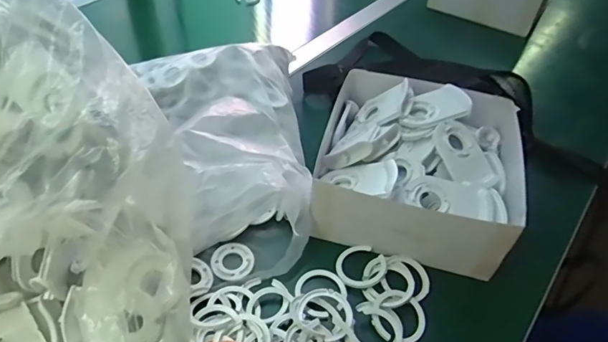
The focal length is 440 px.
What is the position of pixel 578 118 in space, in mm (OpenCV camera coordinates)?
(506, -96, 826)

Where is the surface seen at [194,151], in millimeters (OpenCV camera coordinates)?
(-114, -20, 454)

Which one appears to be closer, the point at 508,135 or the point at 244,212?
the point at 244,212

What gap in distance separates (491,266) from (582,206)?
9.06 inches

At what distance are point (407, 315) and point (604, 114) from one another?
0.630 metres

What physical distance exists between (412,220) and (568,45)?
59.9 centimetres

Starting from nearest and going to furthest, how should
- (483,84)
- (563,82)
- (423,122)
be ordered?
(423,122)
(483,84)
(563,82)

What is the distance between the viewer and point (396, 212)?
424 millimetres

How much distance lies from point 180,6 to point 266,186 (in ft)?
8.499

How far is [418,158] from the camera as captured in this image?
478 mm

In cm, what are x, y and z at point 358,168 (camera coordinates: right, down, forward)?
(5.9, -0.3, 47.9)

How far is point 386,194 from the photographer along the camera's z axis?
0.428 m

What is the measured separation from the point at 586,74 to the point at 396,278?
55.3 centimetres

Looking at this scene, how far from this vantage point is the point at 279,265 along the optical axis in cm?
45.2

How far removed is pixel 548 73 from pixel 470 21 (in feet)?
0.698

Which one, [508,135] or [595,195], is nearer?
[508,135]

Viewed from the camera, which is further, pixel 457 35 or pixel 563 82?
pixel 457 35

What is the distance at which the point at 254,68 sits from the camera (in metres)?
0.560

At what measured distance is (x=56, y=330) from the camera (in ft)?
1.227

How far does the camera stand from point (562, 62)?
0.778 meters

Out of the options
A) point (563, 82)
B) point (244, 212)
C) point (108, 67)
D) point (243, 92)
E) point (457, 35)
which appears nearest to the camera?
point (108, 67)

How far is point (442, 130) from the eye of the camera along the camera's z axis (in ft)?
1.622

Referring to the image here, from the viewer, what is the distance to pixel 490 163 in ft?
1.641
